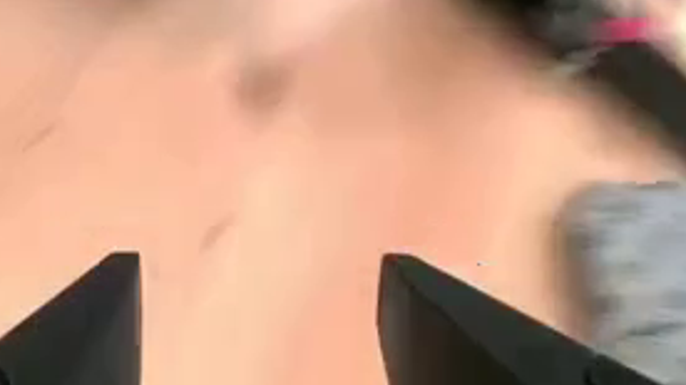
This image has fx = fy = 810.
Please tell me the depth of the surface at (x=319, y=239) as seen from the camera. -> 40.0 cm
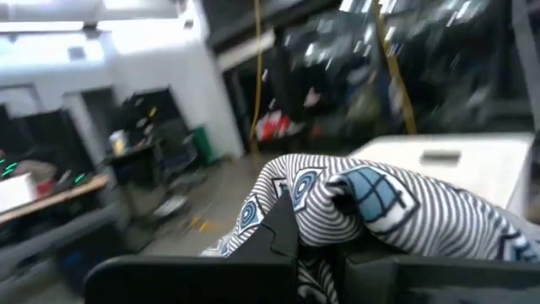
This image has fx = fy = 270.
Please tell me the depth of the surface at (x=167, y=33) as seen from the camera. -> 402.7 cm
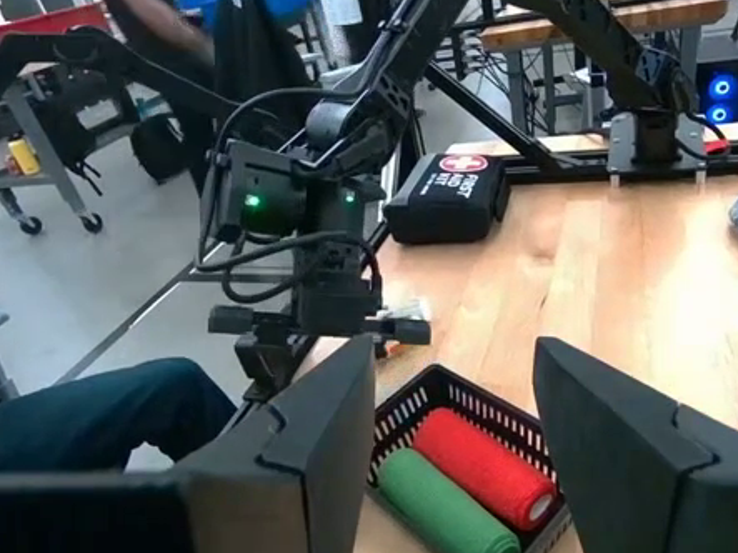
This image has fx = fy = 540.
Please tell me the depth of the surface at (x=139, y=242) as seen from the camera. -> 314.1 cm
